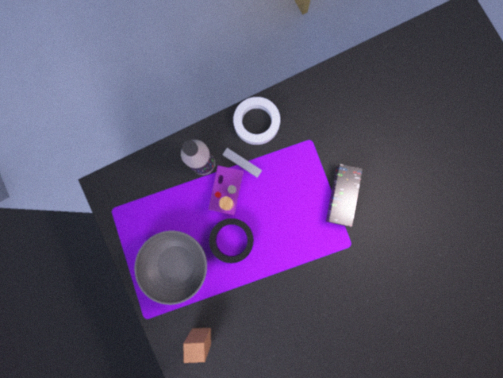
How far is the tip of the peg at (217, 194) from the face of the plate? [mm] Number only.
23
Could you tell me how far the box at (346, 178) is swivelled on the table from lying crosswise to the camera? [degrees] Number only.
78
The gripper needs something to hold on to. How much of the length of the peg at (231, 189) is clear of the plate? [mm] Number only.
11
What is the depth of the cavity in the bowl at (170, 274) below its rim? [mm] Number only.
46
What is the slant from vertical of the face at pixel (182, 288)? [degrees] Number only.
55
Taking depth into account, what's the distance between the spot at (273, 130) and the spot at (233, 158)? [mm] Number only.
119
